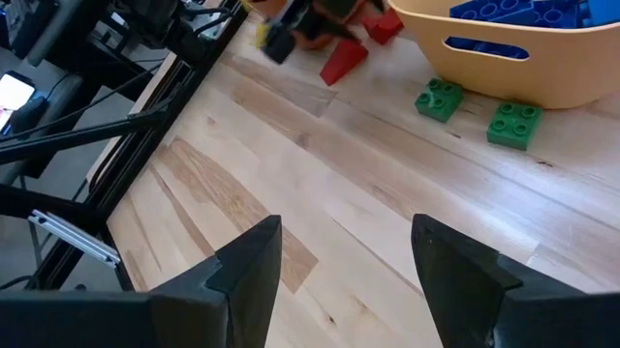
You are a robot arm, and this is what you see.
### Is pixel (x=194, y=159) at less than 100 centimetres from the camera? Format: JSON
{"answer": true}

### Is pixel (x=156, y=276) at less than 76 centimetres from the camera? Format: JSON
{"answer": true}

### Is pixel (x=493, y=173) at less than 10 centimetres from the camera? Format: JSON
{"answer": false}

### Is pixel (x=46, y=311) at less than 6 centimetres from the camera? Format: JSON
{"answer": true}

### Is pixel (x=406, y=186) at less than 18 centimetres from the camera? Format: JSON
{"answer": false}

